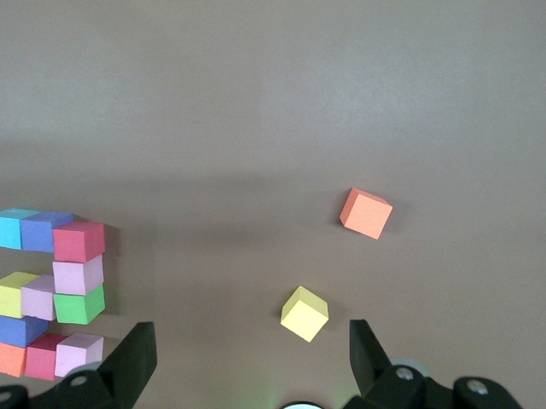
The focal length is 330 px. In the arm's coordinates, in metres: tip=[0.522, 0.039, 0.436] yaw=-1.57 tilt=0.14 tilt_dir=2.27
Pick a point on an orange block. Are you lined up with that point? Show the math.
Orange block: at (364, 213)
Going straight down, the gripper lands at: (292, 189)
Gap right in the image ≈ 0.118 m
Gap up in the image ≈ -0.030 m
Image right, in the arm's axes = (cos(yaw), sin(yaw)) = (cos(-1.57), sin(-1.57)) = (0.001, -1.000)
Image up, in the arm's axes = (-sin(yaw), cos(yaw)) = (1.000, 0.001)
Move = gap right × image right + gap up × image up = 0.118 × (0.001, -1.000) + (-0.030) × (1.000, 0.001) = (-0.030, -0.118) m
New position = tip + move = (0.522, 0.039) + (-0.030, -0.118) = (0.492, -0.079) m
Length of the move = √((-0.030)² + (-0.118)²) = 0.122 m
Lined up (within 0.02 m)? 0.122 ≥ 0.02, so no
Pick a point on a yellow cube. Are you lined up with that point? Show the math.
Yellow cube: at (304, 317)
Going straight down, the gripper lands at: (292, 189)
Gap right in the image ≈ 0.023 m
Gap up in the image ≈ -0.220 m
Image right, in the arm's axes = (cos(yaw), sin(yaw)) = (cos(-1.57), sin(-1.57)) = (0.001, -1.000)
Image up, in the arm's axes = (-sin(yaw), cos(yaw)) = (1.000, 0.001)
Move = gap right × image right + gap up × image up = 0.023 × (0.001, -1.000) + (-0.220) × (1.000, 0.001) = (-0.220, -0.023) m
New position = tip + move = (0.522, 0.039) + (-0.220, -0.023) = (0.302, 0.016) m
Length of the move = √((-0.220)² + (-0.023)²) = 0.221 m
Lined up (within 0.02 m)? 0.221 ≥ 0.02, so no
